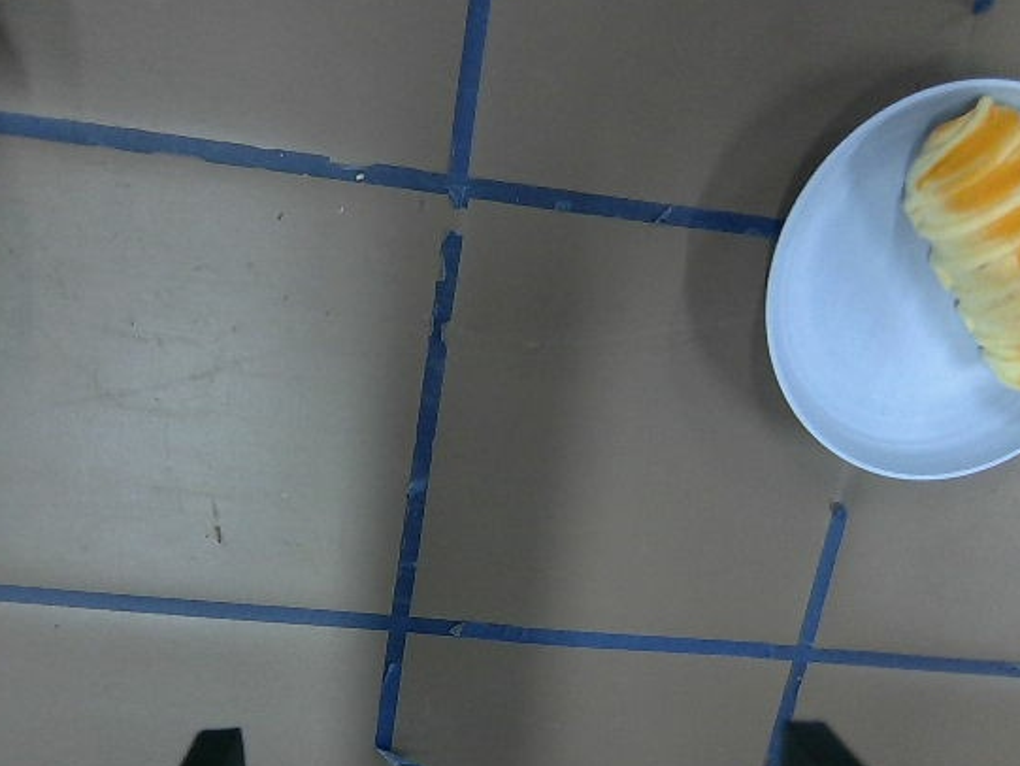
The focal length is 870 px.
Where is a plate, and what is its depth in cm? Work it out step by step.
Position in the image: (868, 370)
Edges: (900, 100), (900, 478)
Size in the image = 478 - 100 = 378 px
True size ~ 19.2 cm
Distance from the camera = focal length * true size / size in the image = 870 * 19.2 / 378 = 44.2 cm
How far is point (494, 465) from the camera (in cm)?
46.9
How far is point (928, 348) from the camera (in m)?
0.467
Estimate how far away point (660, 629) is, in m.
0.506
